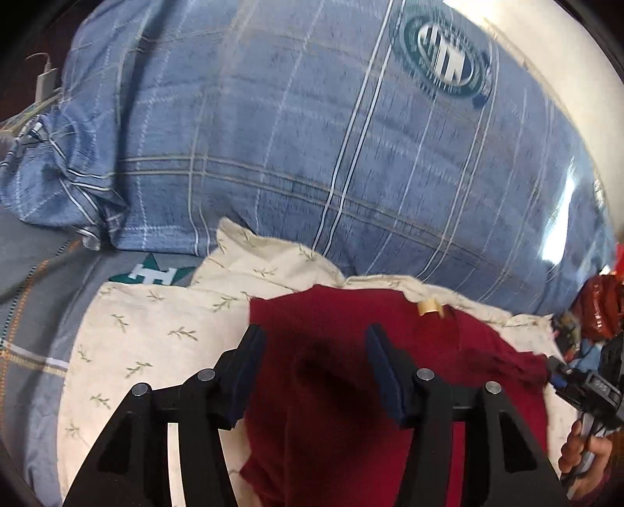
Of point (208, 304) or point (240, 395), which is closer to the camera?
point (240, 395)

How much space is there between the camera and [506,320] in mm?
300

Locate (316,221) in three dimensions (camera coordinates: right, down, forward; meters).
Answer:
(0.002, -0.039, 0.215)

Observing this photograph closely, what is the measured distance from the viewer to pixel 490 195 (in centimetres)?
21.5

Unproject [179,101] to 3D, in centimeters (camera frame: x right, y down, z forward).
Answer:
(-12.3, -14.9, 15.4)

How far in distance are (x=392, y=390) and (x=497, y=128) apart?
0.290 meters

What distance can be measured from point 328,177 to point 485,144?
0.610 feet

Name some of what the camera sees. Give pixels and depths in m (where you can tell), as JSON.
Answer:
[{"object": "round emblem", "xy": [444, 54]}, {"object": "dark red garment", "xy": [351, 390]}, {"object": "cream leaf-print cloth", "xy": [156, 351], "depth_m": 0.144}, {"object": "grey bedsheet", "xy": [35, 312]}]

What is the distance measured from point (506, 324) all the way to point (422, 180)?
0.294 m

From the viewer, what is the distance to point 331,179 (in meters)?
0.199

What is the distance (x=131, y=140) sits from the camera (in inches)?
6.34

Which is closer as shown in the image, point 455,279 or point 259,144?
point 259,144

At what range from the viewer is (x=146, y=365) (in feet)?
0.438

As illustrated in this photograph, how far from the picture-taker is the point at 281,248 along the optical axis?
22.6 centimetres

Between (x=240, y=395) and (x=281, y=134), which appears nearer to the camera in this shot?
(x=240, y=395)

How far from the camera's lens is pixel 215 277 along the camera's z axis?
0.217m

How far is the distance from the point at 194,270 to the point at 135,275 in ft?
0.231

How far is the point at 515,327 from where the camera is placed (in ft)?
0.989
